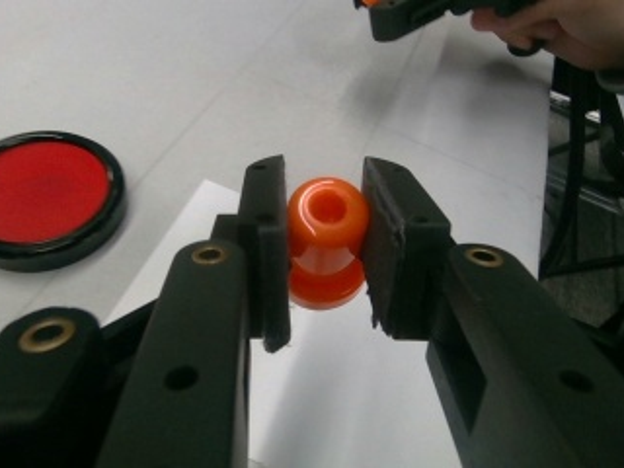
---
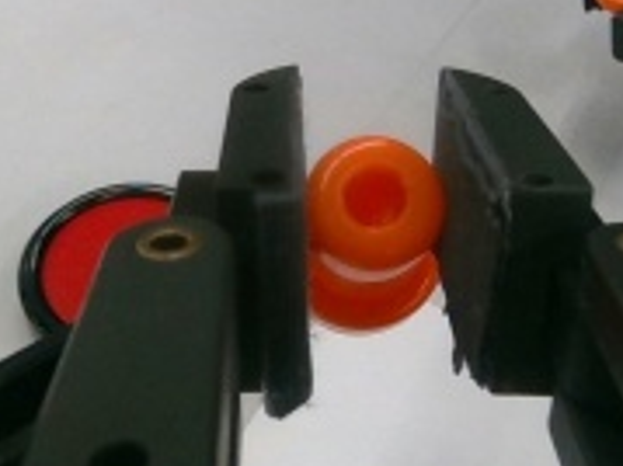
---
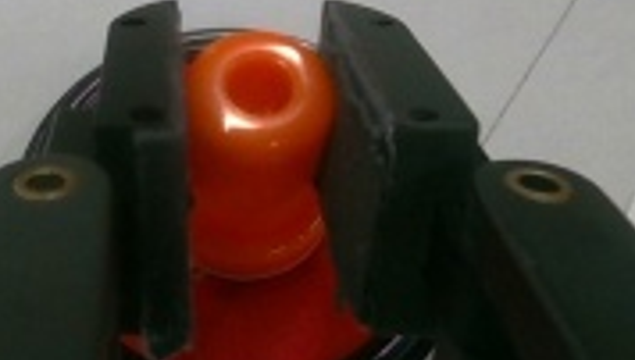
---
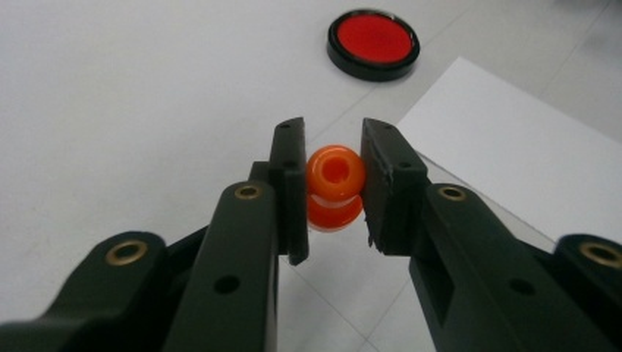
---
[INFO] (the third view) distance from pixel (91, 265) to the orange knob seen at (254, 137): 0.038 m
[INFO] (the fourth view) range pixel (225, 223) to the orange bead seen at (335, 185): 0.046 m
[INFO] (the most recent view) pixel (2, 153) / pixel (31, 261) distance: 0.070 m
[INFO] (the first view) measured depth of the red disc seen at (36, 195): 0.173 m
